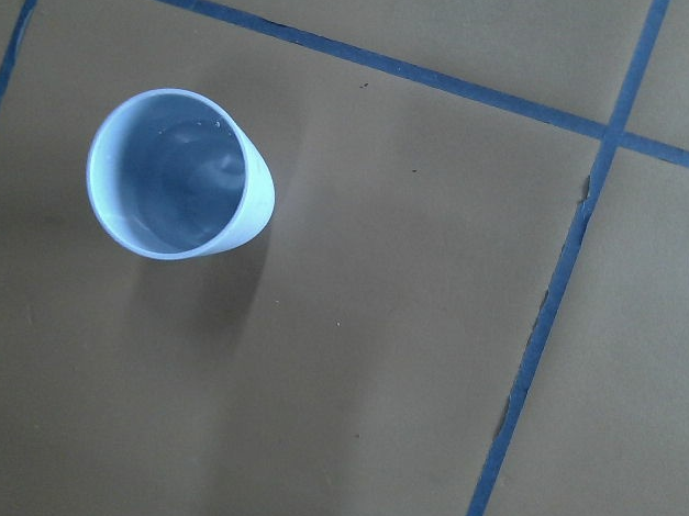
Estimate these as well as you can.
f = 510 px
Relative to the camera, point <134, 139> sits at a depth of 258 mm.
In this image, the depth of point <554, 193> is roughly 319 mm.
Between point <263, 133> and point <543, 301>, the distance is 210 mm.
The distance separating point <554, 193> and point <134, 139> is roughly 247 mm.
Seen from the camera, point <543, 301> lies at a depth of 319 mm.
